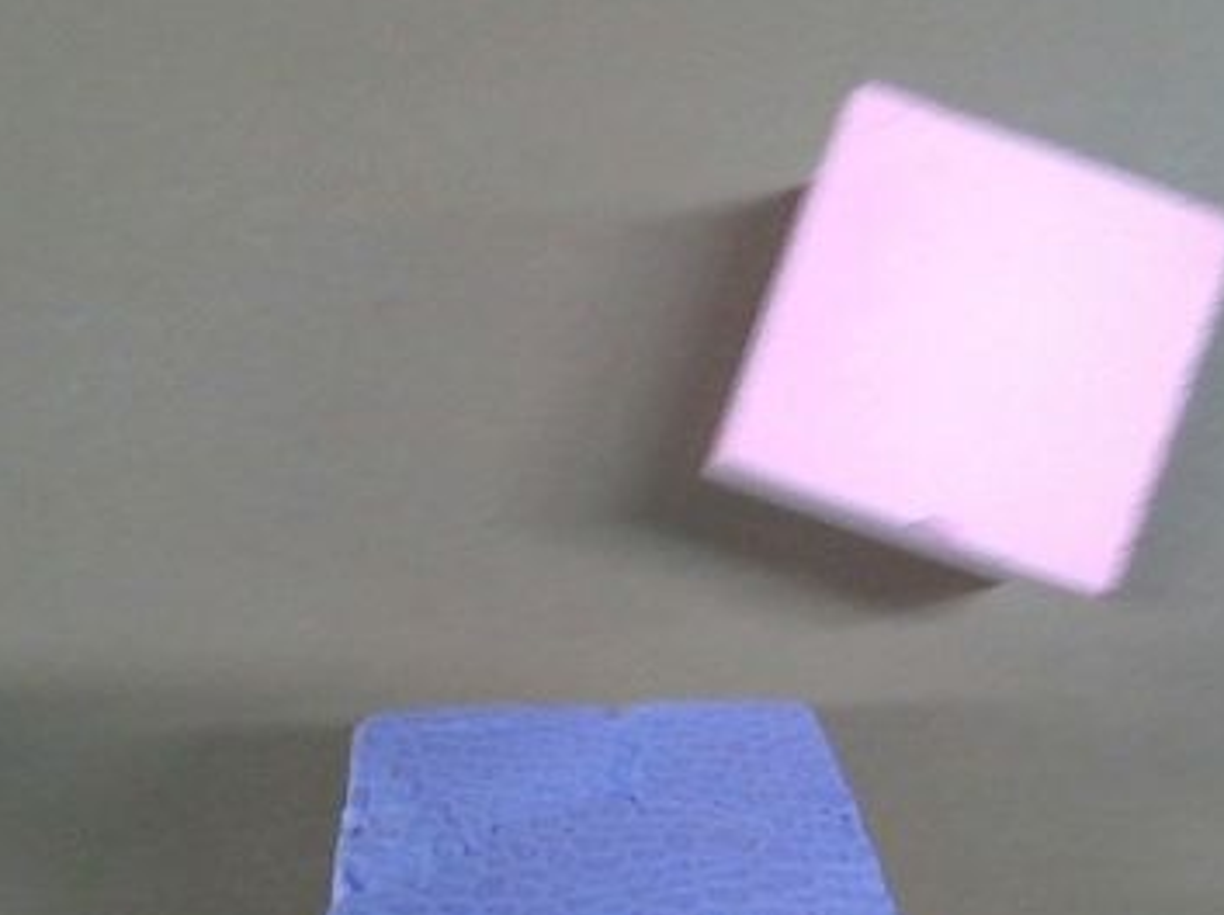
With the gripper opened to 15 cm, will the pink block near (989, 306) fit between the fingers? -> yes
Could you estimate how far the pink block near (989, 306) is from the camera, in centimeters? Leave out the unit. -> 19.8
